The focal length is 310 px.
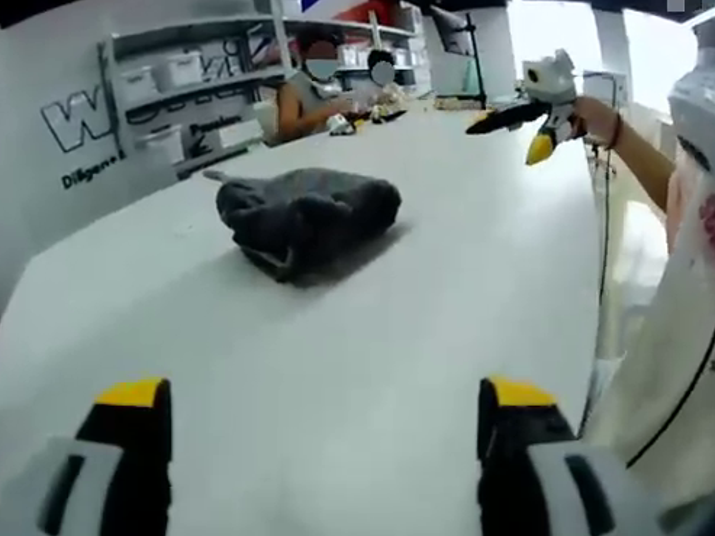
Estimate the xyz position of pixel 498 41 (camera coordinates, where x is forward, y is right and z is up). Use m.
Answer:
(4.479, 2.999, 4.537)

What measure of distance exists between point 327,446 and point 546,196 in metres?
0.48

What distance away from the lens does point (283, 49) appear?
241.2cm

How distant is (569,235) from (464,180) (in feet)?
0.82

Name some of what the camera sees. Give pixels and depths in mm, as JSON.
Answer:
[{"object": "towel", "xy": [306, 216], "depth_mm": 291}]

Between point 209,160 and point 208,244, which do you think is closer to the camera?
point 208,244

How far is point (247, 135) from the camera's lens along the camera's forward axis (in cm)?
230.4

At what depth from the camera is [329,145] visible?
3.339 ft

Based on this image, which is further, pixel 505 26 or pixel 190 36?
pixel 505 26

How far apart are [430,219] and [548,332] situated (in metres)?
0.24

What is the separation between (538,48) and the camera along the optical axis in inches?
158.83

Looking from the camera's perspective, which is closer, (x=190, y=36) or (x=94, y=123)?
(x=94, y=123)

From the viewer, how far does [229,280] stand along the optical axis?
1.090ft

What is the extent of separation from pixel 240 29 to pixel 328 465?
3.65 metres

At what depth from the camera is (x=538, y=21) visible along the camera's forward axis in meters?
3.65

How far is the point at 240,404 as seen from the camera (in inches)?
7.45

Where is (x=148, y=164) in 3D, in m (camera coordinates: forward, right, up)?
(1.547, -1.341, 0.645)

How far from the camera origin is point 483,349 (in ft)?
0.68
